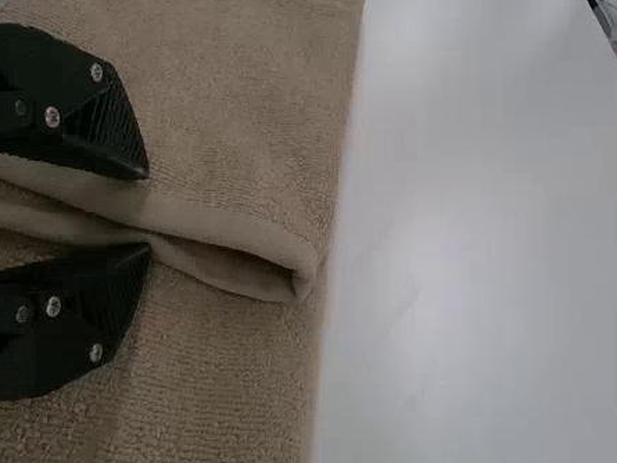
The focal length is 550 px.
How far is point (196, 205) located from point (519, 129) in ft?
1.001

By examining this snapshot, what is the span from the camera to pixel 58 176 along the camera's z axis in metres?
0.208

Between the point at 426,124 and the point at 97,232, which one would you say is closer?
the point at 97,232

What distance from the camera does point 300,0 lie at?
0.372 meters

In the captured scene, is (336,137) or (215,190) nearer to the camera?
(215,190)

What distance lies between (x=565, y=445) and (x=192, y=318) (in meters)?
0.192

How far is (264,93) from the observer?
0.972 ft

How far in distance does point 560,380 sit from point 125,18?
30.0 centimetres

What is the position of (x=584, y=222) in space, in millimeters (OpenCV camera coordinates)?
(204, -7, 394)

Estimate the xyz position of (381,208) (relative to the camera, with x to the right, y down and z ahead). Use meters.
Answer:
(0.041, -0.013, 0.304)

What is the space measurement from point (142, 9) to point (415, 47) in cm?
22.3

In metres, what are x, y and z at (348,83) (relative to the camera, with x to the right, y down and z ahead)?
(0.026, -0.095, 0.344)

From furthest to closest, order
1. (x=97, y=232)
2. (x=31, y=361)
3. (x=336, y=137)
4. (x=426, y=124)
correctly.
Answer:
1. (x=426, y=124)
2. (x=336, y=137)
3. (x=97, y=232)
4. (x=31, y=361)

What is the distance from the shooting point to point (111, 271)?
163mm

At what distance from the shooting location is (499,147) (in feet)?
1.309

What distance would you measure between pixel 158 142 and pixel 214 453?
0.130 meters

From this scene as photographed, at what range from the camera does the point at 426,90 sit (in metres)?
0.400

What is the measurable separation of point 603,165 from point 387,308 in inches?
12.21

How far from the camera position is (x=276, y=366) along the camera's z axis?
0.221 meters

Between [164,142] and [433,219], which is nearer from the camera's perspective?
[164,142]

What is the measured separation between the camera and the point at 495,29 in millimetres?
524

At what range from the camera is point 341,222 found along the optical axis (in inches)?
11.17

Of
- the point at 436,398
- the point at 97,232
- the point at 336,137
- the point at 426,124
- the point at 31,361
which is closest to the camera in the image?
the point at 31,361
